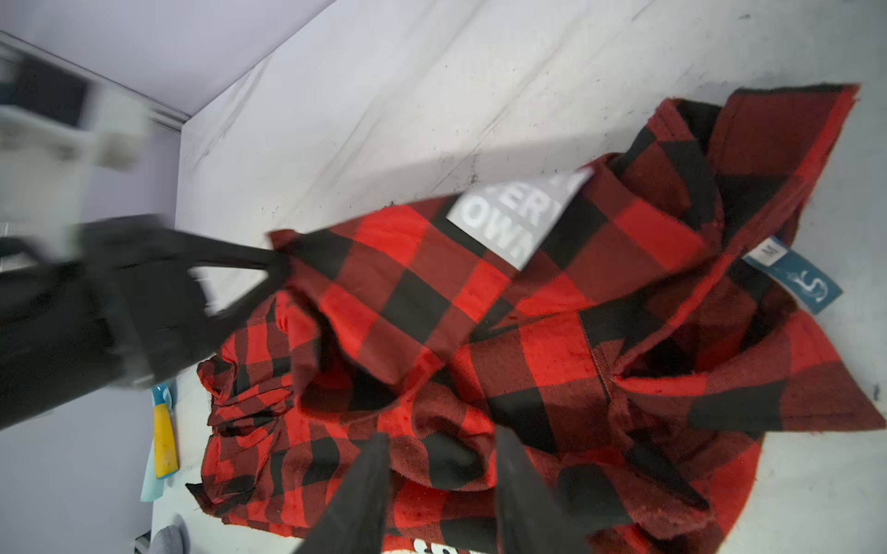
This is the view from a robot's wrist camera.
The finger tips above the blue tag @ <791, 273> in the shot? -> No.
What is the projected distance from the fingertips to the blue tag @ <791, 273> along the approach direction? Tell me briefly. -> The blue tag @ <791, 273>: 2.8 inches.
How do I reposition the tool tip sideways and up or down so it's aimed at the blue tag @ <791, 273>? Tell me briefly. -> I'd say 6.8 inches to the right and 0.7 inches up.
